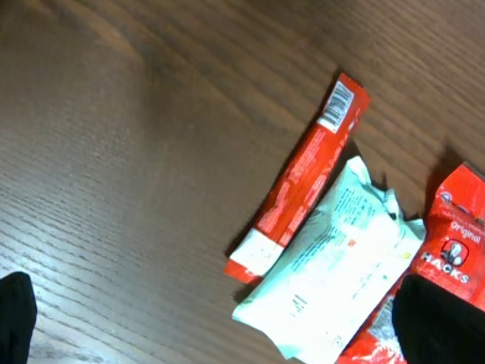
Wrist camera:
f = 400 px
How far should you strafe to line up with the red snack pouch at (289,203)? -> 0.053m right
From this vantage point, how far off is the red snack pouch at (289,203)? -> ~0.269m
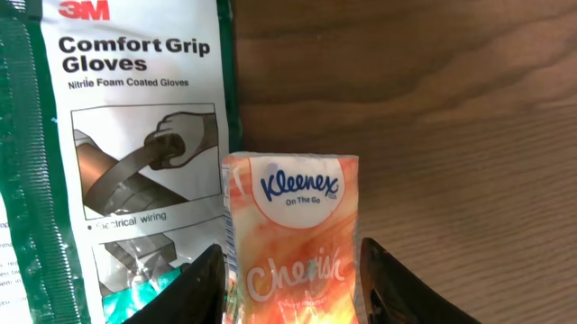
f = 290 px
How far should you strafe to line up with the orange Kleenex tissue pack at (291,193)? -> 0.002m right
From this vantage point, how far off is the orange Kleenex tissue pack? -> ~0.102m
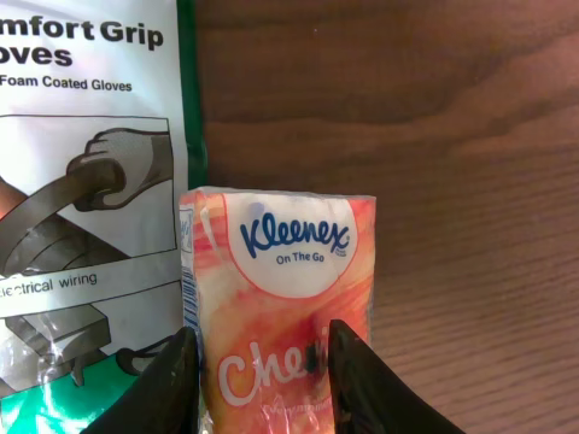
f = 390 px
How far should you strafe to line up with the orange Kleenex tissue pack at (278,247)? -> 0.006m right
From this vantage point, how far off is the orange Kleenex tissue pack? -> ~0.089m
